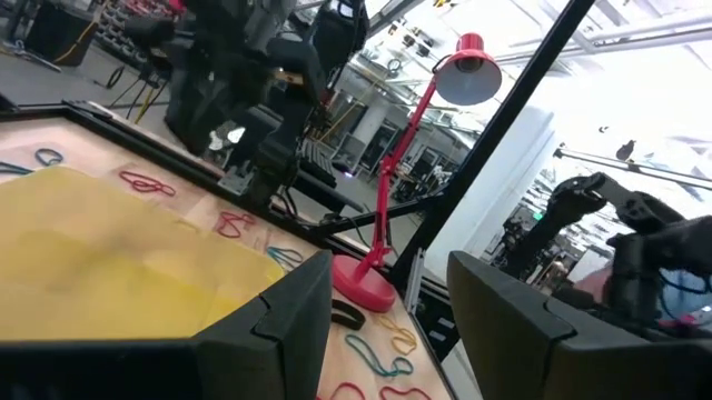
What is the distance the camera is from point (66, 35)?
273.6cm

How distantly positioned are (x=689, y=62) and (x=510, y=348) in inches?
165.08

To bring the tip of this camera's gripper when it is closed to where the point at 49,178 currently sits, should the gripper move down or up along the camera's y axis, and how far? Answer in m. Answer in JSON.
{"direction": "up", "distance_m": 0.043}

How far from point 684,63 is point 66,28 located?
16.441 feet

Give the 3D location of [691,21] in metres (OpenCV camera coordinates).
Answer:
(2.547, -1.396, 2.742)

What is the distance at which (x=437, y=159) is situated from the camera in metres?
3.98

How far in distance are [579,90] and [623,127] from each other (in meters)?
0.60

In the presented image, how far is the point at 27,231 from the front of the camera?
27.2 centimetres

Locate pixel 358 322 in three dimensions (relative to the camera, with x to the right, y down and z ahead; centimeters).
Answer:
(0.0, 14.0, 42.3)

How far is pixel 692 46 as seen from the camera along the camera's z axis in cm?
294.7

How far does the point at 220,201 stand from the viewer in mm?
491

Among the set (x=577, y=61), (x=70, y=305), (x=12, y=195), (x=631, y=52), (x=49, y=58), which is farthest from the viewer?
(x=577, y=61)

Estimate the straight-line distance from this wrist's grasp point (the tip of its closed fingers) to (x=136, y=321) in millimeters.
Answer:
242

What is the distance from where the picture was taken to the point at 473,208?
391.3 cm

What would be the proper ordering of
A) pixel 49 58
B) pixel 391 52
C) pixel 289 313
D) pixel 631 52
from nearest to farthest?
pixel 289 313 → pixel 49 58 → pixel 631 52 → pixel 391 52

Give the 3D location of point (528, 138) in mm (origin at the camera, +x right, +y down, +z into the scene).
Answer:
(1770, -680, 3736)

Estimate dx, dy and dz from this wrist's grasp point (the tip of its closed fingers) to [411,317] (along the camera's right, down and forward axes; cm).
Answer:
(6.6, 14.8, 41.9)

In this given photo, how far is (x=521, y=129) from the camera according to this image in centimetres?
384.4

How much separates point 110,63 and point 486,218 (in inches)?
152.31

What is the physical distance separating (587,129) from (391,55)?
2333 mm

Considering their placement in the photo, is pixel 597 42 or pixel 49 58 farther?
pixel 597 42

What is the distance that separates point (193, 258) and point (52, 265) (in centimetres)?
11.4

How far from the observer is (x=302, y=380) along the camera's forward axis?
0.07 metres

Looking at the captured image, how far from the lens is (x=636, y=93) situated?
3.50 metres

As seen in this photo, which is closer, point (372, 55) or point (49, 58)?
point (49, 58)

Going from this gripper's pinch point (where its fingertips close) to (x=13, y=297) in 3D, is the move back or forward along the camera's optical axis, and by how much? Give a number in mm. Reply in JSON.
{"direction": "forward", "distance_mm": 119}
